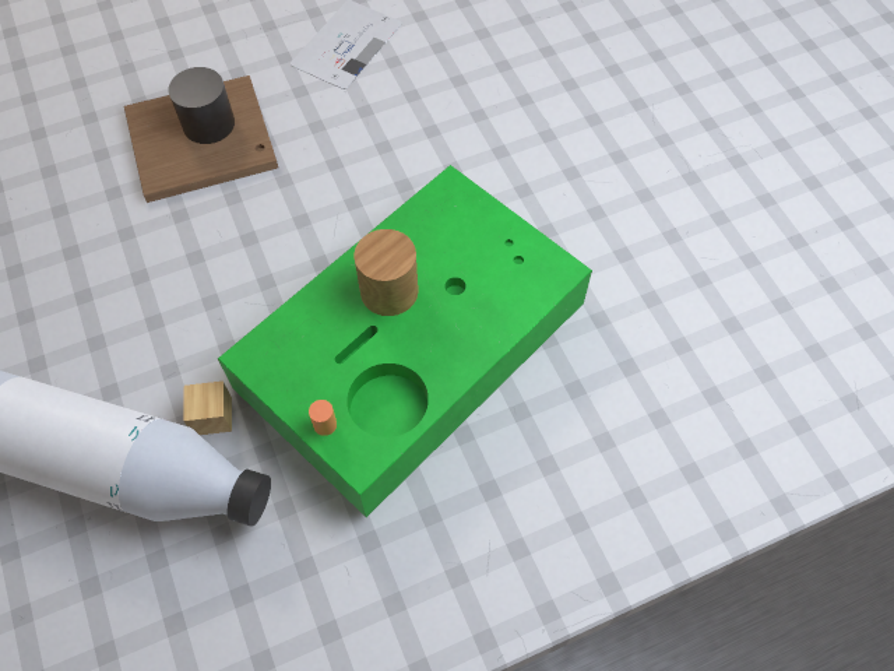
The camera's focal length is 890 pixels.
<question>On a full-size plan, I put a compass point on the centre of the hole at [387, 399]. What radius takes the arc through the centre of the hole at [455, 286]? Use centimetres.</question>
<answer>approximately 8.8 cm</answer>
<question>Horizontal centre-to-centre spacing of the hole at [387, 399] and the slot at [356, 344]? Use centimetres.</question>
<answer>approximately 4.2 cm</answer>
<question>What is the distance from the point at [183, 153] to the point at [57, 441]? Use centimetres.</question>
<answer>approximately 25.1 cm</answer>
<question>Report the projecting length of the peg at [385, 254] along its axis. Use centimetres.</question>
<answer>approximately 4.1 cm</answer>
